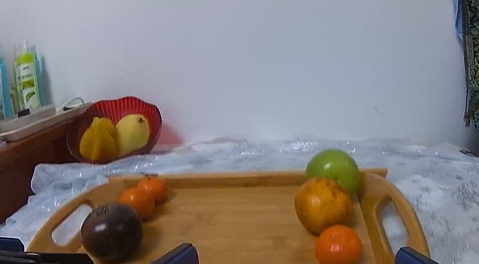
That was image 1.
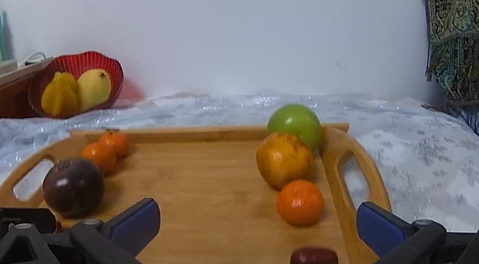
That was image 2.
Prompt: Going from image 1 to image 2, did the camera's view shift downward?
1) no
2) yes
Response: 2)

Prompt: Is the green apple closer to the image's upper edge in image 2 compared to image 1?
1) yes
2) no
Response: 1)

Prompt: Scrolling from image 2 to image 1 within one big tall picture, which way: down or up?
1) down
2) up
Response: 2)

